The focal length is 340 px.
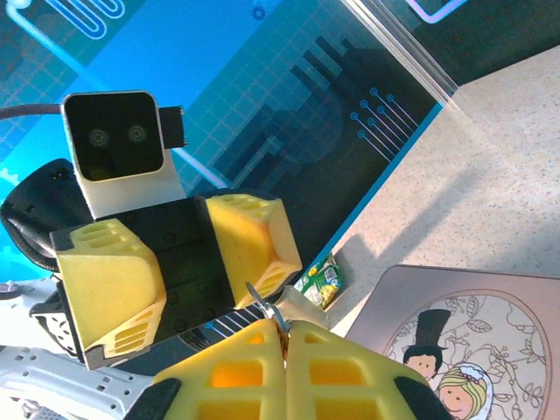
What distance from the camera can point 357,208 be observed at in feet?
2.548

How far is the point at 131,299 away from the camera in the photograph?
0.336 feet

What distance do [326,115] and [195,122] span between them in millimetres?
284

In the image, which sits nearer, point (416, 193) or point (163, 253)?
point (163, 253)

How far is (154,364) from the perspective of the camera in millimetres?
674

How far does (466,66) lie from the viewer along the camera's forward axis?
0.715 metres

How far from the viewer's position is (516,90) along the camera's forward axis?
541mm

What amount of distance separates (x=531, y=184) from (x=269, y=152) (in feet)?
1.579

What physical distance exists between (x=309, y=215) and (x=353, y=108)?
0.259 m

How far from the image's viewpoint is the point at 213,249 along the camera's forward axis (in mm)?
182

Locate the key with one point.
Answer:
[265,304]

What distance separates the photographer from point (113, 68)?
66.7cm

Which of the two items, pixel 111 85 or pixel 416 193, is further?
pixel 111 85

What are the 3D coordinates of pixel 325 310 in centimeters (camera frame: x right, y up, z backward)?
(7.1, -15.8, -55.9)

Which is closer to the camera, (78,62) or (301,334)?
(301,334)

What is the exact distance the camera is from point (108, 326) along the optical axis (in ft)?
0.342

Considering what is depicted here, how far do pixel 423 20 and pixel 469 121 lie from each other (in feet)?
0.834

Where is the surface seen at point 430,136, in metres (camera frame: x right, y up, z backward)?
(0.301, 0.154, -0.685)
